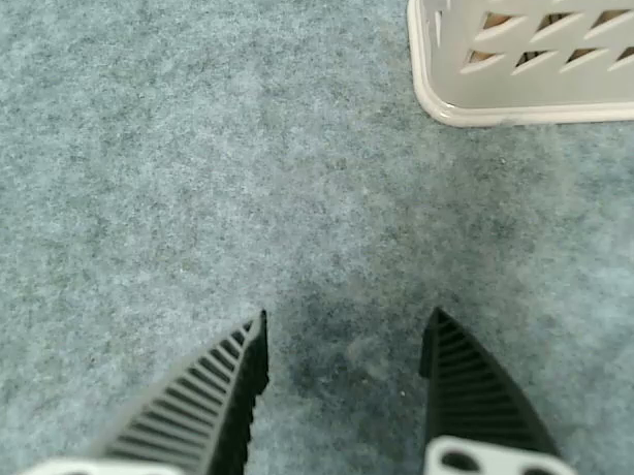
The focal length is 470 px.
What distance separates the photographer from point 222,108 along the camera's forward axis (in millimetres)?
187

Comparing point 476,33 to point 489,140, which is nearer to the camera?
point 476,33

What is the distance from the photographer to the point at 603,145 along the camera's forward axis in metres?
0.174

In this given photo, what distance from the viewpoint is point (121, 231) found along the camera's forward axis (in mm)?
173

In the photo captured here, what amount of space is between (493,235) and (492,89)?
0.051m

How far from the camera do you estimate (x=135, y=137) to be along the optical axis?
18.5 cm

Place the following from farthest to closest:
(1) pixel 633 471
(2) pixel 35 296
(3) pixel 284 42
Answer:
(3) pixel 284 42 > (2) pixel 35 296 > (1) pixel 633 471

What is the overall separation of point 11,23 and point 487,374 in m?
0.243

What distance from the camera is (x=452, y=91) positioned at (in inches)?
6.67

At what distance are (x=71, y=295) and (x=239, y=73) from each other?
0.107 m

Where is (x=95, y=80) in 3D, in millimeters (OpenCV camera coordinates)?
(-93, -66, 196)

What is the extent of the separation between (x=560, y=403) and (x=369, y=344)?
6.1 cm

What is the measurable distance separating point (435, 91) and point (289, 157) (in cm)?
6.1

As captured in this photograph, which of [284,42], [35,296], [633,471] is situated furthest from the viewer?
[284,42]

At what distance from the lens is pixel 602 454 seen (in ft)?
0.462

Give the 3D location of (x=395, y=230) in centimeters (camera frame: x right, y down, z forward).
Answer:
(2.8, -0.2, 16.7)

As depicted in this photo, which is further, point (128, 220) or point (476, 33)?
point (128, 220)

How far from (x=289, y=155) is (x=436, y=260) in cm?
6.7

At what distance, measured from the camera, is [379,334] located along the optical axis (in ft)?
0.511

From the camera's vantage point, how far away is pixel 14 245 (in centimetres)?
17.4

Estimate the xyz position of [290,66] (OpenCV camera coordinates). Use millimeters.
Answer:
(-11, -70, 192)

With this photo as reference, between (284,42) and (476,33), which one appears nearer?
(476,33)

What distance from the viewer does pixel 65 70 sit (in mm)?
199
